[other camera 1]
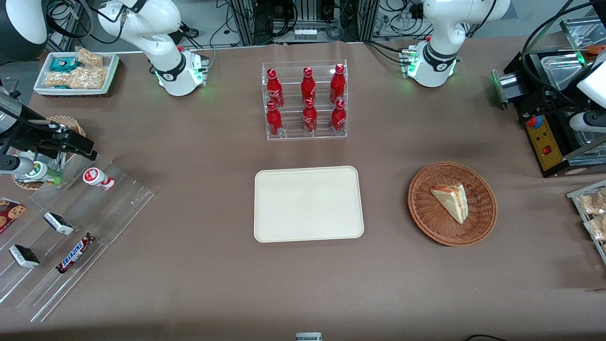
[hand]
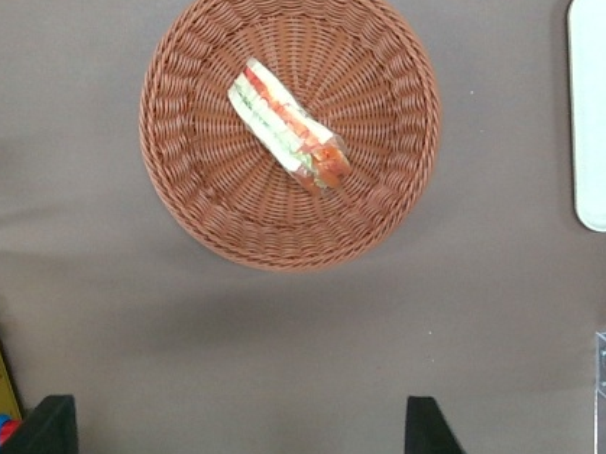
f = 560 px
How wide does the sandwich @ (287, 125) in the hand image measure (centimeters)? 4.8 cm or so.
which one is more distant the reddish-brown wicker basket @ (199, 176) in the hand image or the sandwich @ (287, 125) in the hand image The reddish-brown wicker basket sits farther back.
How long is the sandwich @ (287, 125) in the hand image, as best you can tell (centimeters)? It's about 14.6 cm long.
